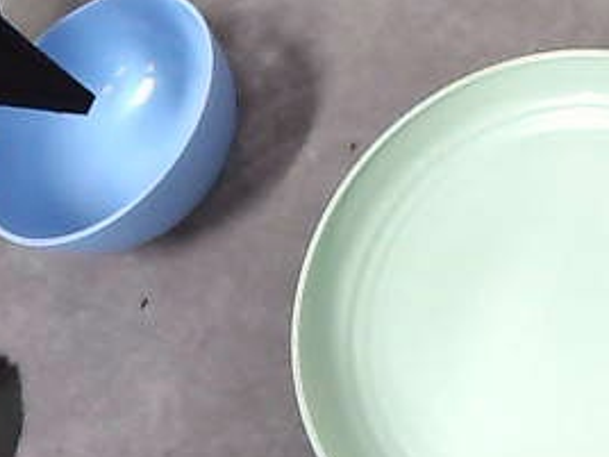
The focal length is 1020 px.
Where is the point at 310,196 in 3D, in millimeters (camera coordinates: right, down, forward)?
(3, -14, 460)

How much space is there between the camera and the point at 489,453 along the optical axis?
14.43 inches

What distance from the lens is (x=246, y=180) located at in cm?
48.3

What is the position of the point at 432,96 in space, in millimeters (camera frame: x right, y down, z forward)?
(52, -54, 413)

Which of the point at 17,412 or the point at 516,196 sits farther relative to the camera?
the point at 516,196

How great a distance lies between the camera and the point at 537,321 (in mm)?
377

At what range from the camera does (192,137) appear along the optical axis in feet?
1.454

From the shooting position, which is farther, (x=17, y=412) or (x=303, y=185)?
(x=303, y=185)

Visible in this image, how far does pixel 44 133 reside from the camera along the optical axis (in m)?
0.525

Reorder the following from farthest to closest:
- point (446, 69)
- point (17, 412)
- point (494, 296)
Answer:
1. point (446, 69)
2. point (494, 296)
3. point (17, 412)

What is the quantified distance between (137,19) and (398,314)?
21.2 cm

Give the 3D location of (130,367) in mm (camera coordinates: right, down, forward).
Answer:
(-77, 61, 472)

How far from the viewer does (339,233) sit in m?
0.410

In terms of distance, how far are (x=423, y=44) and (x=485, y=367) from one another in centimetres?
16.0

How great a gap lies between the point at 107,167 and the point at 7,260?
7.2 centimetres

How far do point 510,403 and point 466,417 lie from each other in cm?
1.7

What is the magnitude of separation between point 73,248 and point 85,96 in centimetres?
8.9

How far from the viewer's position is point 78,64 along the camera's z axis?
528mm

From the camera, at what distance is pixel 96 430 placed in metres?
0.467

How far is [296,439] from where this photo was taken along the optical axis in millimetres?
416

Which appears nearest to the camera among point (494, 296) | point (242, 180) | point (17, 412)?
point (17, 412)

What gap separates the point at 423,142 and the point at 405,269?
5.3 centimetres
